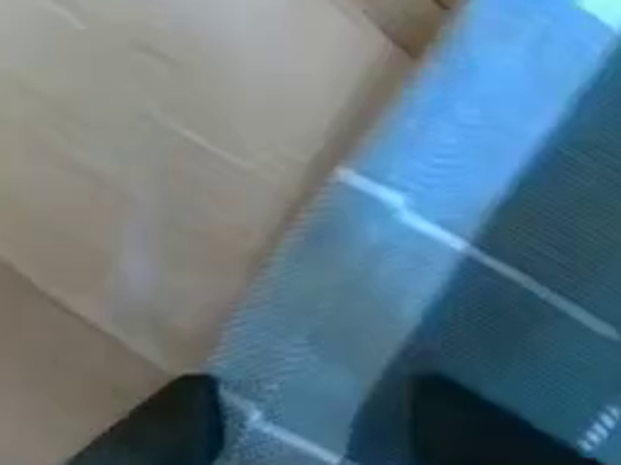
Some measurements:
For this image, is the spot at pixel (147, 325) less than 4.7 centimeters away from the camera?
No.
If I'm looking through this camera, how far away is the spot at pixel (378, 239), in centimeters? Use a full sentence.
From the lens, the spot at pixel (378, 239) is about 10 centimeters away.
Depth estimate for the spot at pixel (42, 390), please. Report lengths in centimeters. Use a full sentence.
The spot at pixel (42, 390) appears at a camera distance of 10 centimeters.
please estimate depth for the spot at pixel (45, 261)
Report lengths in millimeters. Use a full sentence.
From the lens, the spot at pixel (45, 261) is about 97 millimeters away.
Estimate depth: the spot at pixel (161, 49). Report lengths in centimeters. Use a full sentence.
The camera sees the spot at pixel (161, 49) at a depth of 10 centimeters.
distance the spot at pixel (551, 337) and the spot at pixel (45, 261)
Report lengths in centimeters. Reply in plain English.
Straight-line distance, the spot at pixel (551, 337) to the spot at pixel (45, 261): 7 centimeters.
